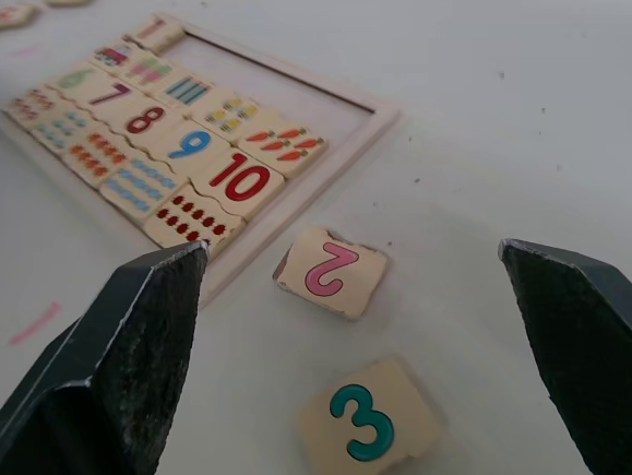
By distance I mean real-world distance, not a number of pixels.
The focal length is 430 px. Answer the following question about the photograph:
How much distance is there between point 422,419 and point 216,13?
0.275 metres

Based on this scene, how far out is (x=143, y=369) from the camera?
0.222 feet

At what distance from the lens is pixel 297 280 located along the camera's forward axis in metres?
0.154

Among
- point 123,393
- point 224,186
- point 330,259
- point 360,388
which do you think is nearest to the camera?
point 123,393

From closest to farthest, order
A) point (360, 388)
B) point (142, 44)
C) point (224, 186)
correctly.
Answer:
point (360, 388)
point (224, 186)
point (142, 44)

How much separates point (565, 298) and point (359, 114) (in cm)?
14.4

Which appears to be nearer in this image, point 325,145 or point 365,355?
point 365,355

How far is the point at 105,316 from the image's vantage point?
6.4 cm

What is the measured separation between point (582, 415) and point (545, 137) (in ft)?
0.447

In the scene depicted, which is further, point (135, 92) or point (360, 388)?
point (135, 92)

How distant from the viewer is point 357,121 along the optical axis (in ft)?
0.651

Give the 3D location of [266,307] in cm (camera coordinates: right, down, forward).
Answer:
(-1.7, 2.5, 15.1)

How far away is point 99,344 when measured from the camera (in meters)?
0.060

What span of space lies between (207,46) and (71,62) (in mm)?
95

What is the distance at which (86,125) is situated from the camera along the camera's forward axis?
8.75 inches

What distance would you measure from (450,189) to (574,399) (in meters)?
0.106

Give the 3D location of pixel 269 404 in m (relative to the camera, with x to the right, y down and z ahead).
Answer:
(-0.014, 0.051, 0.132)

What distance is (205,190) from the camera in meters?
0.183

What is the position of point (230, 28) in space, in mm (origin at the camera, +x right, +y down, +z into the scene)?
(-54, -133, 266)

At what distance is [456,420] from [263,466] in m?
0.057

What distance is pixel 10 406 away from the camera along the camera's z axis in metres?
0.055

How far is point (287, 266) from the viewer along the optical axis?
0.158 m
